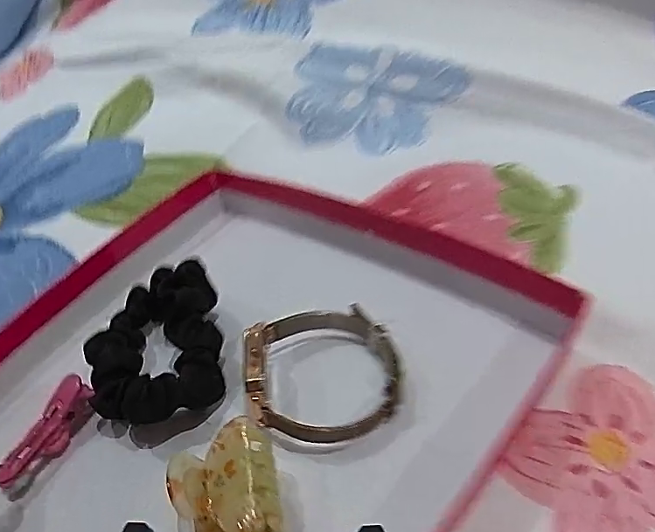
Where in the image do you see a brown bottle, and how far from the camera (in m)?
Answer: Brown bottle not visible.
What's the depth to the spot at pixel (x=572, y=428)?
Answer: 0.172 m.
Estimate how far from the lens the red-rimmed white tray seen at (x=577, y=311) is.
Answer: 0.188 m.
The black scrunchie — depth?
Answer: 0.223 m.
